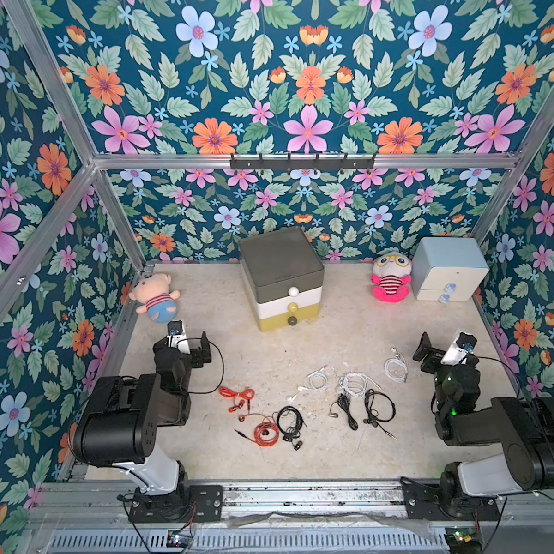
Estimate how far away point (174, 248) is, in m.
1.22
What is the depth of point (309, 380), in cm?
93.3
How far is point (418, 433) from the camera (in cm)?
85.5
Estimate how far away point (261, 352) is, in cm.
100.5
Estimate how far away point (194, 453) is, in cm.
82.9
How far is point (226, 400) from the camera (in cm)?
90.5
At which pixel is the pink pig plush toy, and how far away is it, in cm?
(152, 290), 105.9 cm
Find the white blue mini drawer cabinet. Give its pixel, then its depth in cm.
(436, 270), 100.5 cm
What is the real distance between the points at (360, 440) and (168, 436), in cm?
48.2
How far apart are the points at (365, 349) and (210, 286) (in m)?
0.55
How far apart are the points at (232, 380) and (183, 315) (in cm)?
29.0
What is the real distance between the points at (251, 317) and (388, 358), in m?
0.43
